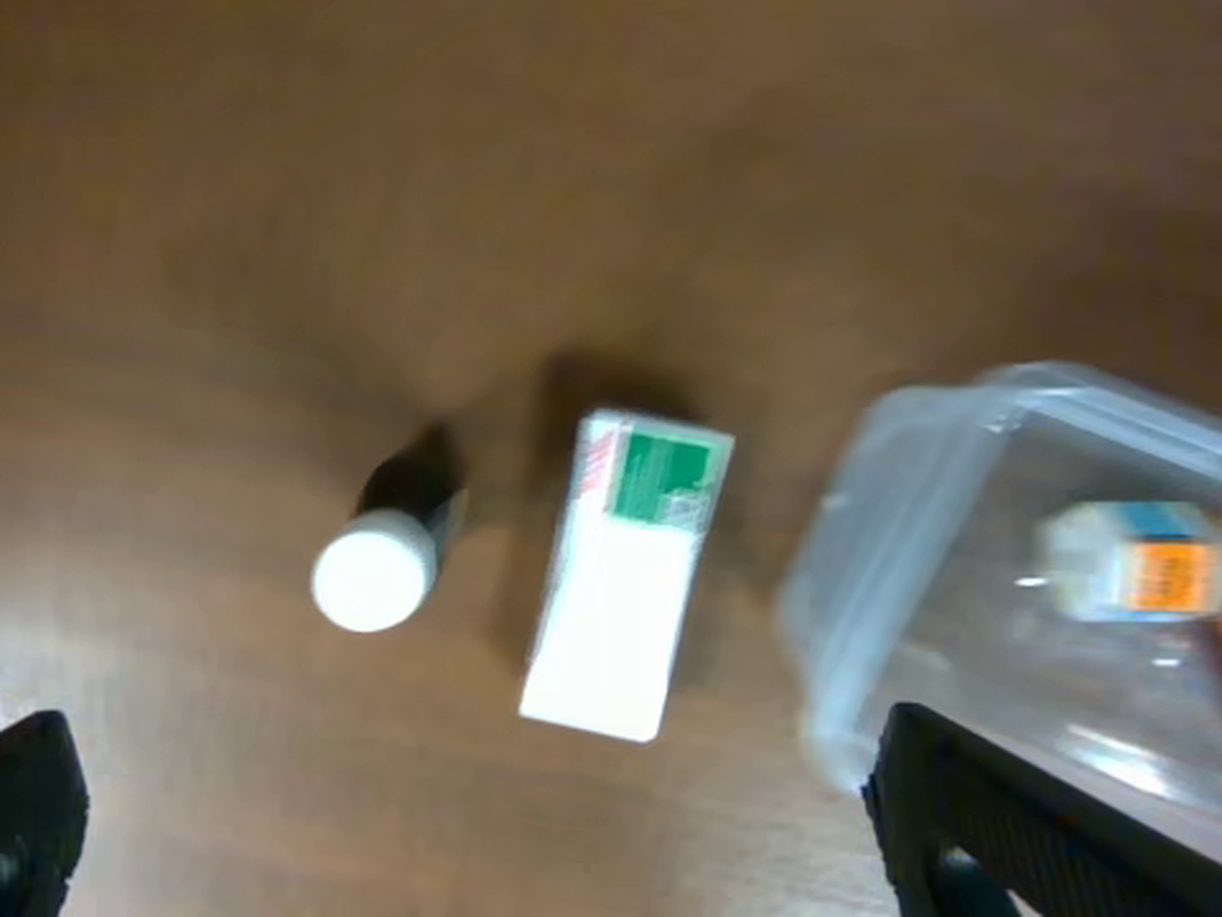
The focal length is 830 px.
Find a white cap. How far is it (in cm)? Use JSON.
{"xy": [378, 561], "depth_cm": 22.5}
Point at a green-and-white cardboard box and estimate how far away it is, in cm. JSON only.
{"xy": [650, 462], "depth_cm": 29.6}
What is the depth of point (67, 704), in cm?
36.3
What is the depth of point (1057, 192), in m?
0.299
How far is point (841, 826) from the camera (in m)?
0.344
